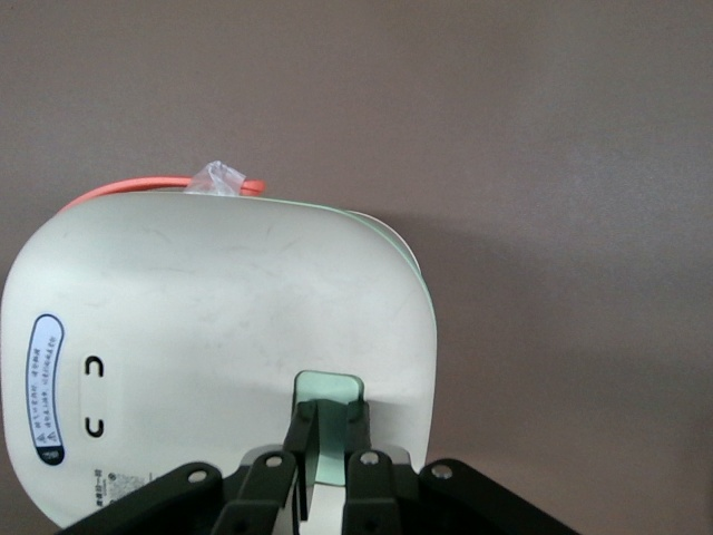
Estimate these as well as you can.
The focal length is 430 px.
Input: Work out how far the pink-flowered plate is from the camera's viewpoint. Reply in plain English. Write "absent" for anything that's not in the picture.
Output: absent
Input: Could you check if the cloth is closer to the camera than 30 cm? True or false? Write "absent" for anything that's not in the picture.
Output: absent
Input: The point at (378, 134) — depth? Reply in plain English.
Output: I'd estimate 31.9 cm.
